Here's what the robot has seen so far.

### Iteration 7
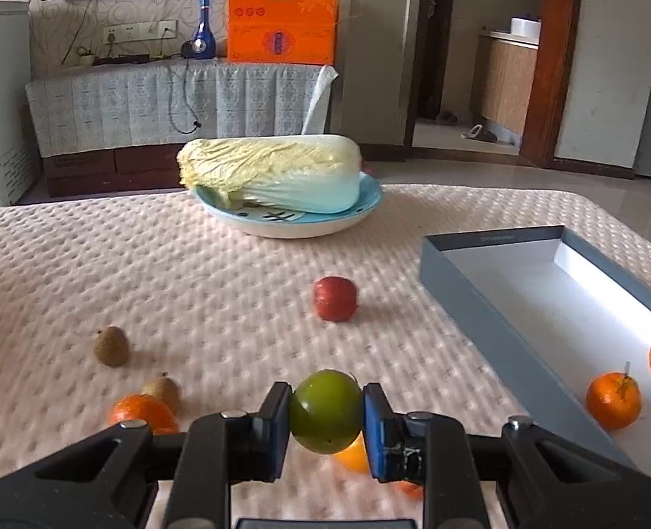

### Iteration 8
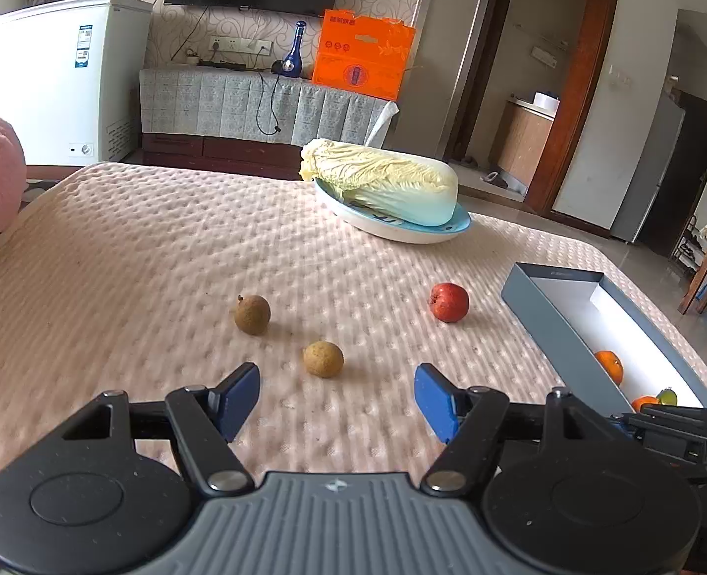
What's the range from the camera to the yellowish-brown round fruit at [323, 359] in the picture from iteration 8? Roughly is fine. 224 mm.
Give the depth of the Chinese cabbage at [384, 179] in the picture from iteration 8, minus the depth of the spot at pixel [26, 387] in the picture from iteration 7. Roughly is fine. 167 mm.
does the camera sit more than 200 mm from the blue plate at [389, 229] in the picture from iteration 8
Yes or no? Yes.
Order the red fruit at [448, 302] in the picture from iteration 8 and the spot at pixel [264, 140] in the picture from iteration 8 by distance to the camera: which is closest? The red fruit at [448, 302] in the picture from iteration 8.
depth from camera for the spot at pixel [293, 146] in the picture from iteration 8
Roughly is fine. 1635 mm.
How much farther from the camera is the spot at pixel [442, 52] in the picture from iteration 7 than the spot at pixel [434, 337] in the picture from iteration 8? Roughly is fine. 2968 mm.
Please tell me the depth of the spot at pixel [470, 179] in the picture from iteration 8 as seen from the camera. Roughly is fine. 2848 mm.
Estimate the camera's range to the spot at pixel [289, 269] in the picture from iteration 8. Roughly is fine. 322 mm.
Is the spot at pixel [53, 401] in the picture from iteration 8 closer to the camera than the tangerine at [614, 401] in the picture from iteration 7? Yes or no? Yes.
